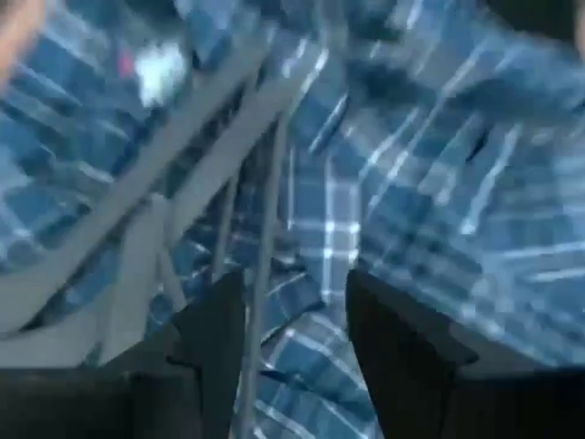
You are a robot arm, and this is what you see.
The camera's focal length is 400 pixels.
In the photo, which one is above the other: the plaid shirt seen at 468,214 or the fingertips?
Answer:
The plaid shirt seen at 468,214 appears above the fingertips in the photo.
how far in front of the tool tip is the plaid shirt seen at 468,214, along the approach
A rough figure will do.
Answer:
The plaid shirt seen at 468,214 is 18cm ahead.
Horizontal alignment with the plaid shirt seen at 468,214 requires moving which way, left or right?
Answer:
It's right for the plaid shirt seen at 468,214.
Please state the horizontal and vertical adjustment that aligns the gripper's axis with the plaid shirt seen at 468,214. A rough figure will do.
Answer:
Go 14cm to the right and 4cm down.
